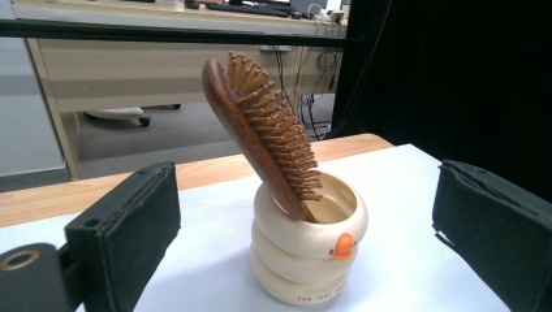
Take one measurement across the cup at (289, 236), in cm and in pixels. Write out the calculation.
Real size ~ 9.6 cm
Opposite edges: (251, 234), (359, 242)
Size in the image = sqrt((359 - 251)**2 + (242 - 234)**2) = 108 px
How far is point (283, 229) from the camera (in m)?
0.22
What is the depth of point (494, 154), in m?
1.15
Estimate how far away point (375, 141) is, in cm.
62.8
